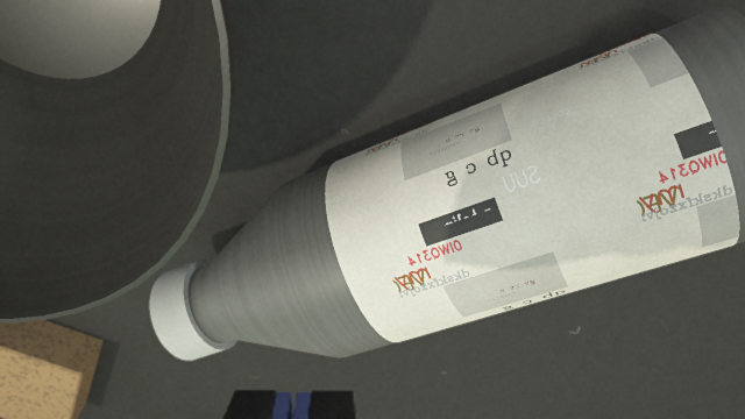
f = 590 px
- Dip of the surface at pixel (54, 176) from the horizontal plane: 56°
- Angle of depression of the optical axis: 56°
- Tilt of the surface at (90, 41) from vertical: 90°
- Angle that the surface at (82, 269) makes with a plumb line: 16°
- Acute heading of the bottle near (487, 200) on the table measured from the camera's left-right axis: 26°
